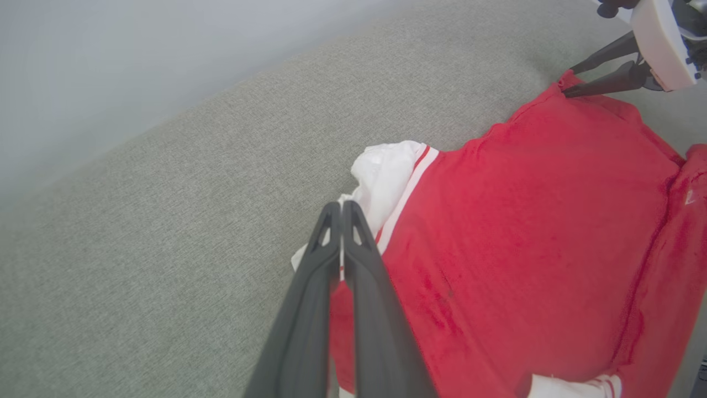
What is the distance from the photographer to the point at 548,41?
363mm

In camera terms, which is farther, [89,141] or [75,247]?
[89,141]

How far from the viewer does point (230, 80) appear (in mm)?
462

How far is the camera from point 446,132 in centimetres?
27.2

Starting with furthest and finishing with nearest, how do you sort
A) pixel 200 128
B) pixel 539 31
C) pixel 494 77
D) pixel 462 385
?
pixel 539 31 > pixel 494 77 > pixel 200 128 > pixel 462 385

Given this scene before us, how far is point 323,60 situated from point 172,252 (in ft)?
0.852

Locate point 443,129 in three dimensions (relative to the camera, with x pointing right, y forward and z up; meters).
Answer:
(0.092, 0.273, 0.060)

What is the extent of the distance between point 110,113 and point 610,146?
63.2cm

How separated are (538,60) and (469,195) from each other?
240mm

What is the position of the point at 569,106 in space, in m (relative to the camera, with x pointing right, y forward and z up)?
(0.244, 0.298, 0.092)

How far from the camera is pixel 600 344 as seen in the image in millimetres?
197

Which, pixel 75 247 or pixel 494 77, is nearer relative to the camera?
pixel 75 247

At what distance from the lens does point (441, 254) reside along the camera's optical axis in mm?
212

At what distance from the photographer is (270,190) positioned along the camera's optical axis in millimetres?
233

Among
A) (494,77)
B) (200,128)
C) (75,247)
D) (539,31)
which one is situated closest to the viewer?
(75,247)

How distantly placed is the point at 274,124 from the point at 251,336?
0.616ft

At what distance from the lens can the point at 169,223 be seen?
0.217 meters

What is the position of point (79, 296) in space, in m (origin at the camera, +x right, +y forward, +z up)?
(-0.203, 0.188, -0.080)

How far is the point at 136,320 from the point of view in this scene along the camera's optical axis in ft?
0.598

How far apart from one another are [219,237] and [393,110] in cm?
20.3

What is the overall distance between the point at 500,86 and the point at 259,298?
1.077 feet

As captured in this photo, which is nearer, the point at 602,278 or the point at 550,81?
the point at 602,278

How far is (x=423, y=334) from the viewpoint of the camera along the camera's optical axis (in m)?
0.183
